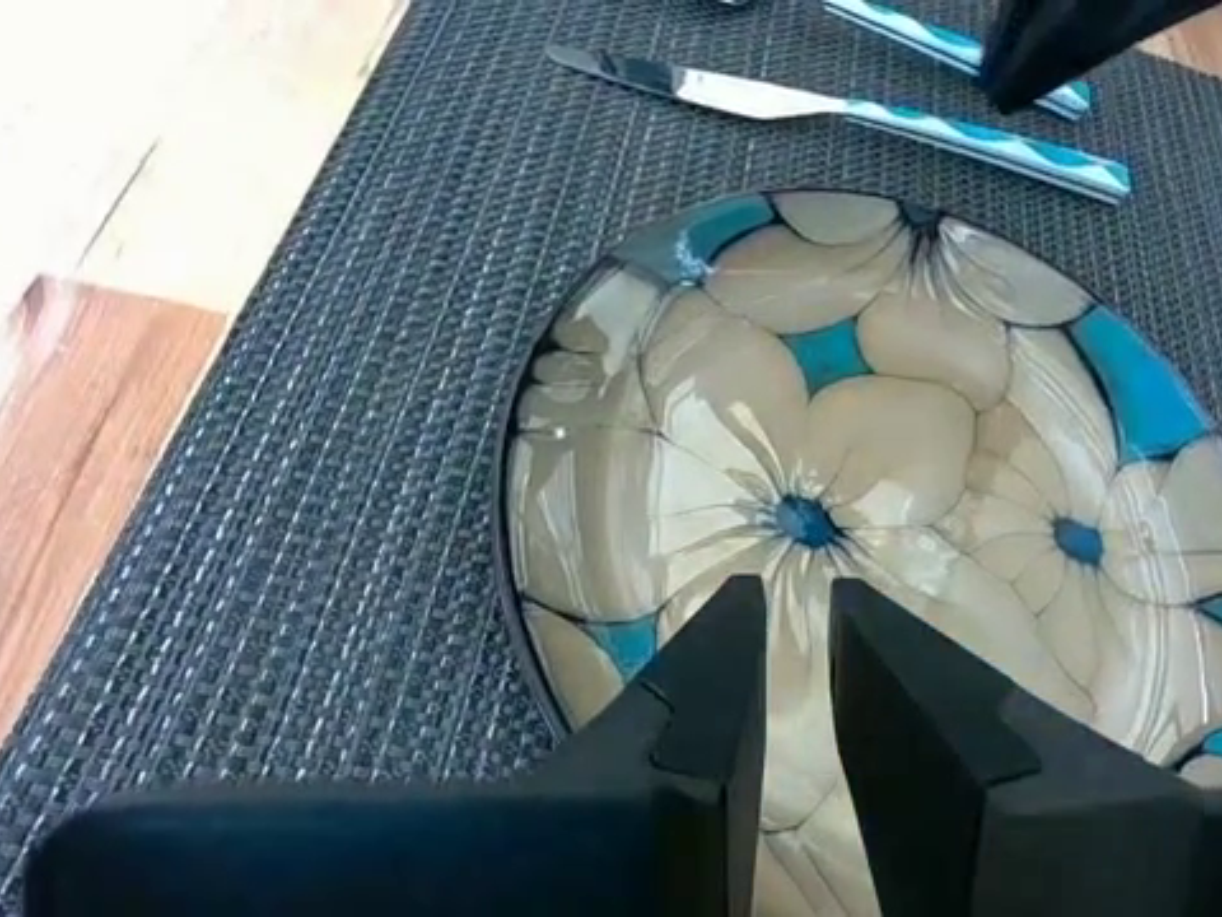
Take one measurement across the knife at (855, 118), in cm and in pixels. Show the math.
True span ≈ 23.0 cm
Edge pixels: (549, 47), (1129, 183)
Apparent span = √((1129 − 549)² + (183 − 47)²) = 596 px
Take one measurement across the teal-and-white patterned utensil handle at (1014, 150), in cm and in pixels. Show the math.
True span ≈ 11.6 cm
Edge pixels: (852, 99), (1129, 187)
Apparent span = √((1129 − 852)² + (187 − 99)²) = 291 px
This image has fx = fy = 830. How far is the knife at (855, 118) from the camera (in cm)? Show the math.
Distance from the camera = focal length × true span / apparent span = 830 × 23.0 / 596 = 32.0 cm
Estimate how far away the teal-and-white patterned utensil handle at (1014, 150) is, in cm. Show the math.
Distance from the camera = focal length × true span / apparent span = 830 × 11.6 / 291 = 33.1 cm
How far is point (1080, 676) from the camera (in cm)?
21.4
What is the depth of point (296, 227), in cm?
23.3
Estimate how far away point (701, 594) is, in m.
0.20
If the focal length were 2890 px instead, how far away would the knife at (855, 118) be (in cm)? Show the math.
Distance from the camera = focal length × true span / apparent span = 2890 × 23.0 / 596 = 111.5 cm
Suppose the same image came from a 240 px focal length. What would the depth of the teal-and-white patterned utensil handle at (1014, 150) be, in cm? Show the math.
Distance from the camera = focal length × true span / apparent span = 240 × 11.6 / 291 = 9.6 cm
